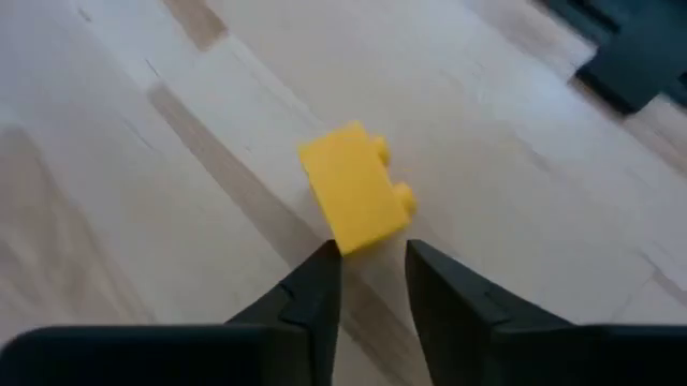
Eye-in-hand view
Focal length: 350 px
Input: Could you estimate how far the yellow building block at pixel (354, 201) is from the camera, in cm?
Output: I'd say 9.0 cm.
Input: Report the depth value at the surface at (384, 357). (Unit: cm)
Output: 10.9 cm or so.
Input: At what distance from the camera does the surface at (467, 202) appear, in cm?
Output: I'd estimate 12.1 cm.
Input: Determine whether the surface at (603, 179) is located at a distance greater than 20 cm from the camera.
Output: nope
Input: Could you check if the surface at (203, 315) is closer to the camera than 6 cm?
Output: nope
